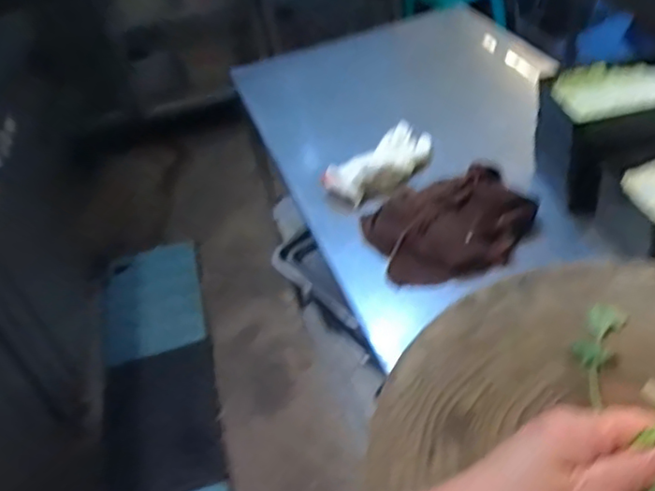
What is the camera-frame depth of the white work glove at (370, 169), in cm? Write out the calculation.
Edge pixels: (333, 195), (430, 135)
Real size across the line of sight ≈ 17.8 cm
Apparent size = √((430 - 333)² + (195 - 135)²) = 114 px
Focal length ≈ 610 px
Depth = focal length · real size / apparent size = 610 · 17.8 / 114 = 95.2 cm
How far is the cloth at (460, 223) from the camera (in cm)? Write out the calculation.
Edge pixels: (379, 253), (531, 198)
Real size across the line of sight ≈ 21.6 cm
Apparent size = √((531 - 379)² + (253 - 198)²) = 162 px
Depth = focal length · real size / apparent size = 610 · 21.6 / 162 = 81.3 cm
